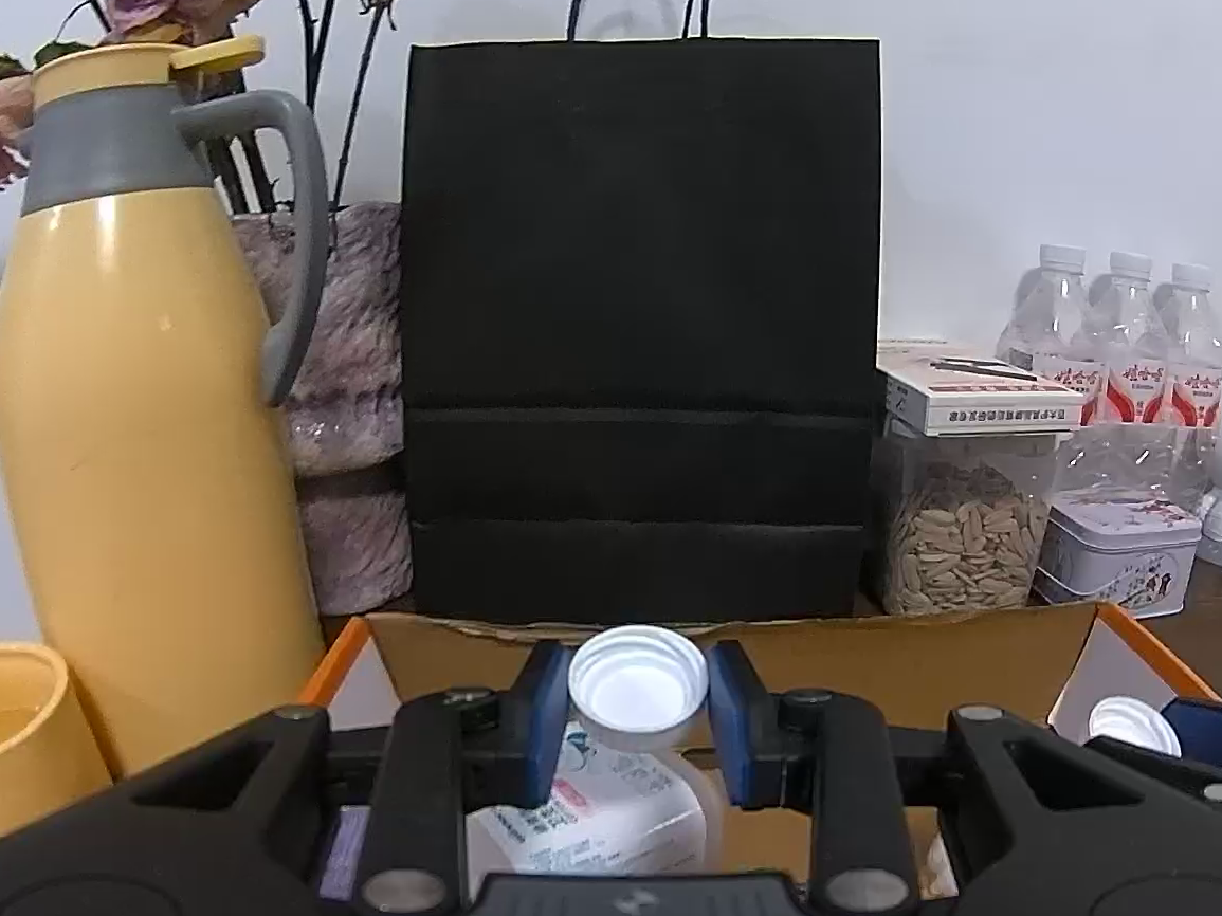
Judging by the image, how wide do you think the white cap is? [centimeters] The white cap: about 2.4 cm.
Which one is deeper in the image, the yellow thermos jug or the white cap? I think the yellow thermos jug.
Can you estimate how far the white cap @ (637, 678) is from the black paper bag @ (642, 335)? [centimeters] The distance is about 29.3 cm.
